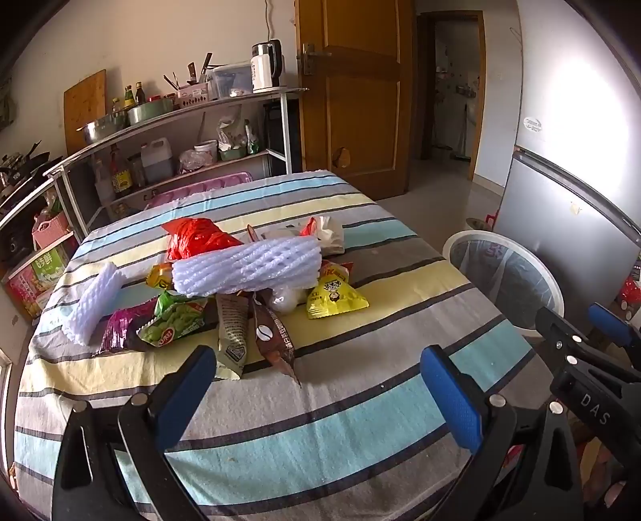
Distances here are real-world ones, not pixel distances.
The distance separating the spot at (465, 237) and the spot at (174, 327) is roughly 17.7 in.
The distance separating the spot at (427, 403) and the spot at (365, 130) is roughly 56.3 in.
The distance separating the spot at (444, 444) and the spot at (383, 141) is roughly 61.3 in.
